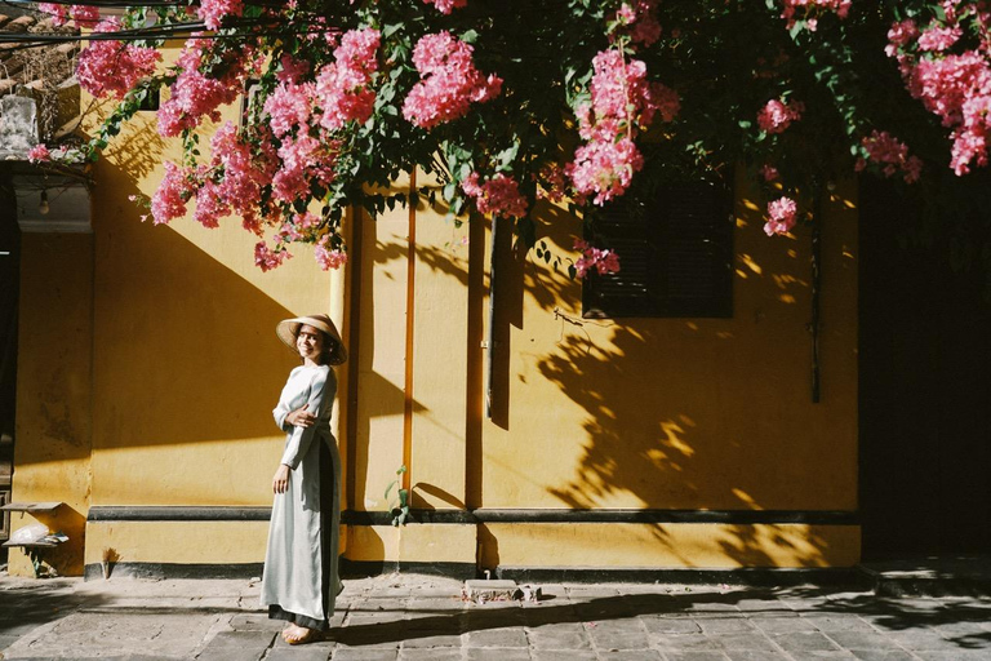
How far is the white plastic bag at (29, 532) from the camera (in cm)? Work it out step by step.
Endpoints: (10, 537), (49, 530)
Actual size ~ 30.5 cm
Apparent size = sqrt((49 - 10)**2 + (537 - 530)**2) = 40 px
Focal length ~ 810 px
Distance from the camera = focal length * actual size / apparent size = 810 * 30.5 / 40 = 617.6 cm
